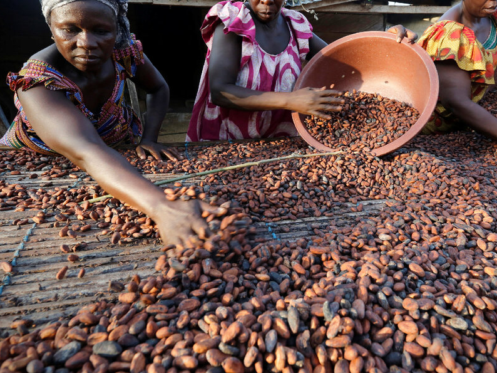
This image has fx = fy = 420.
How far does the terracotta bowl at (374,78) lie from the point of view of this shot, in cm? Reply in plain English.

The terracotta bowl at (374,78) lies at roughly 149.4 cm from the camera.

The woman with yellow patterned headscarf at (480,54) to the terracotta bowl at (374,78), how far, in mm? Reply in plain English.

The real-world distance between the woman with yellow patterned headscarf at (480,54) and the terracotta bowl at (374,78) is approximately 352 mm.

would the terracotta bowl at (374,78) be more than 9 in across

yes

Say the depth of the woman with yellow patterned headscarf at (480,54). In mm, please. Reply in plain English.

The range from the camera to the woman with yellow patterned headscarf at (480,54) is 1396 mm.

